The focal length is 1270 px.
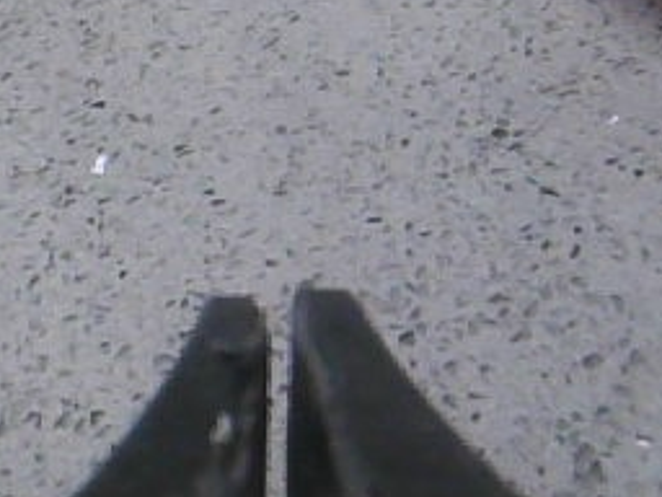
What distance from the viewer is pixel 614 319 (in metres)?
0.184

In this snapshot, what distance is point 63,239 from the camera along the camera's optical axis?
0.211m

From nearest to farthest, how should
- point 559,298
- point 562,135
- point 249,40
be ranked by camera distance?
point 559,298 → point 562,135 → point 249,40

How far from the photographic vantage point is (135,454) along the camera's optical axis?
0.085m

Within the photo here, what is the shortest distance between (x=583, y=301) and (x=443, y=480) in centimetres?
10.9

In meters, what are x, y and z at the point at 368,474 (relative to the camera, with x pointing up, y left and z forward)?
(-0.014, -0.002, 0.082)

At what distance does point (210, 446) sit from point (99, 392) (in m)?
0.103

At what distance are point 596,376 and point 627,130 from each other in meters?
0.054

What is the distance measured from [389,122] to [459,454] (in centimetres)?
14.2

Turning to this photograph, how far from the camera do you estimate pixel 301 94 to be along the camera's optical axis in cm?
23.4

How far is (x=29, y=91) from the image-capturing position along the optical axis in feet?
0.805

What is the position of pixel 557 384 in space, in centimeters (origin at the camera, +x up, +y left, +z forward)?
(-1.8, -3.0, 17.7)

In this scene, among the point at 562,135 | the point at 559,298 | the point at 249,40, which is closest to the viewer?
the point at 559,298

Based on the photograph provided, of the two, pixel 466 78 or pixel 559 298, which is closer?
pixel 559 298

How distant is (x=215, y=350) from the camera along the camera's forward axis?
0.100 meters

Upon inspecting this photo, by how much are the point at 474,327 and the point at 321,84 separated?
0.222 ft

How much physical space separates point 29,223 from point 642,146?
10.3 cm

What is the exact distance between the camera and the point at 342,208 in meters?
0.209

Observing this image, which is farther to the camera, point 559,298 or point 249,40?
point 249,40

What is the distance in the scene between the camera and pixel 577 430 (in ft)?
0.561

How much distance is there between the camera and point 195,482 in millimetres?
81

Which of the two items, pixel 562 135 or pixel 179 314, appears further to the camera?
pixel 562 135

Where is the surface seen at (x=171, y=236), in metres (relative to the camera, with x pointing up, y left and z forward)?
(0.002, 0.026, 0.208)
